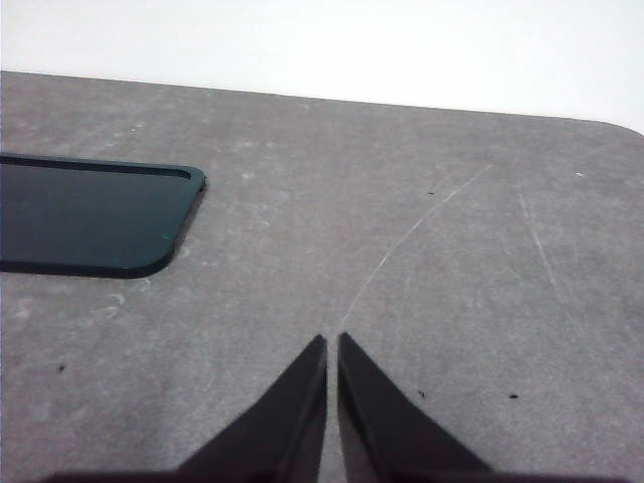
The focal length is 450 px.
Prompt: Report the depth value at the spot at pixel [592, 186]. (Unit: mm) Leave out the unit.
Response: 505

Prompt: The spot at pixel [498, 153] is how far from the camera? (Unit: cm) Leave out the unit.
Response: 56.4

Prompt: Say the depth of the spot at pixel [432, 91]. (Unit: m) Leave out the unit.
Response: 0.660

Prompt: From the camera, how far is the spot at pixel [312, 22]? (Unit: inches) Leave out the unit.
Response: 23.9

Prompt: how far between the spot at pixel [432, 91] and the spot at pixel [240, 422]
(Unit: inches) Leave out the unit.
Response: 25.7

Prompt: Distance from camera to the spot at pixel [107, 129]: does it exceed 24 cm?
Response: Yep.

